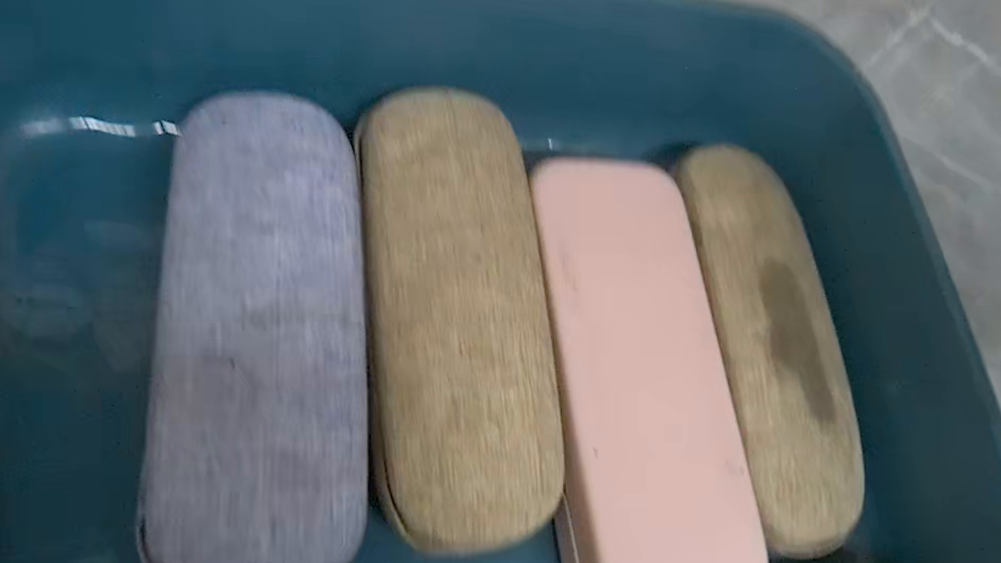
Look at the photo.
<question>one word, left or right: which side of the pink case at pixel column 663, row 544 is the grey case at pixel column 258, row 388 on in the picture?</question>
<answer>left</answer>
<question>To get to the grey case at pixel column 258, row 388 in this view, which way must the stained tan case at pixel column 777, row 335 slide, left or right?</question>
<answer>left</answer>
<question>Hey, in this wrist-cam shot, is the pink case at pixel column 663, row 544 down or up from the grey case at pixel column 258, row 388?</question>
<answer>down</answer>
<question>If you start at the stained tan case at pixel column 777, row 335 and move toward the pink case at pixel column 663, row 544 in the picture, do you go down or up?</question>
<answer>down</answer>
